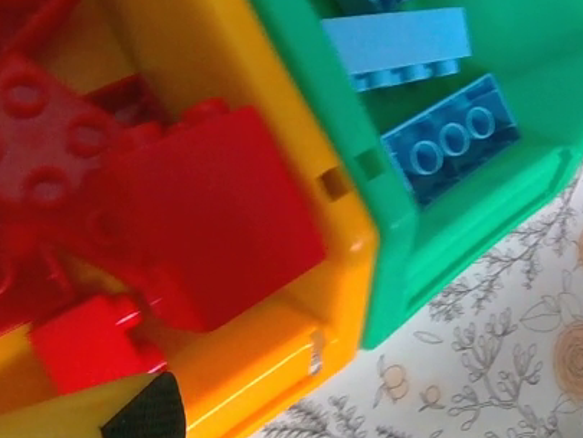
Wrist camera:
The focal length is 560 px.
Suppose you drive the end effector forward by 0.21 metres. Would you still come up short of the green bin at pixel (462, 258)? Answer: no
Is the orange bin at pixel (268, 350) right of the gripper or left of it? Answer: left
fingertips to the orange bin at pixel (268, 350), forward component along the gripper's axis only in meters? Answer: 0.050
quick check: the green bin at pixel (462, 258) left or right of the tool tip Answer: right
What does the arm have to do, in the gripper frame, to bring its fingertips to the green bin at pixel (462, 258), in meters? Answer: right 0.030, down 0.038, forward 0.103
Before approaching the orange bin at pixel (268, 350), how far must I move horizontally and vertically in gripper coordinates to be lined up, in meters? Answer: left 0.031, down 0.034
